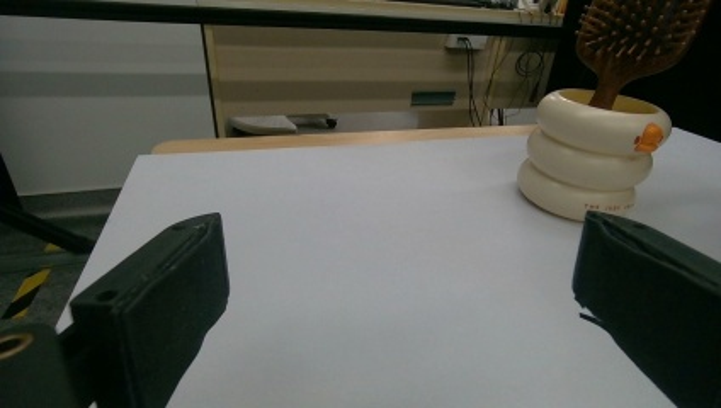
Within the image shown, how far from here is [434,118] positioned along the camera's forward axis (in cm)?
169.0

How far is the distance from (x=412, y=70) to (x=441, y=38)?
0.549 feet

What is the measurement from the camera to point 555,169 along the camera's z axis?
0.321m

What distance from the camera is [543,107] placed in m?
0.323

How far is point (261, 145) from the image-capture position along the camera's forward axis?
483 millimetres

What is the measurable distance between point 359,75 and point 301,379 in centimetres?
142.6

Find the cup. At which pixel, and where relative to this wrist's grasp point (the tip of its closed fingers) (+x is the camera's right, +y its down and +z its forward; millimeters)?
(590, 153), offset (180, -49, 190)

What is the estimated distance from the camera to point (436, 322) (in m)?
0.222

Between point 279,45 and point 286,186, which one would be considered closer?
point 286,186

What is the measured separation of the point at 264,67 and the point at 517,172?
1188 mm

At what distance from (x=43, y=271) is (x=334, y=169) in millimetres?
1211

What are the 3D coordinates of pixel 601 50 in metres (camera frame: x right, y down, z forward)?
(0.208, -0.133, 0.317)

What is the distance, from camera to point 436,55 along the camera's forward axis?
152.5 centimetres

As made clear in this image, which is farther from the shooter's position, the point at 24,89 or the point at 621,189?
the point at 24,89

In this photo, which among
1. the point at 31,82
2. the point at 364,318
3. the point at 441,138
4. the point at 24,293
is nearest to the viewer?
the point at 364,318

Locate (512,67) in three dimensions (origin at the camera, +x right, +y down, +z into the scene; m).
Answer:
(0.688, -0.623, 1.672)

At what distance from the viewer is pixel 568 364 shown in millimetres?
202

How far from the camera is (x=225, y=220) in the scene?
0.299 metres
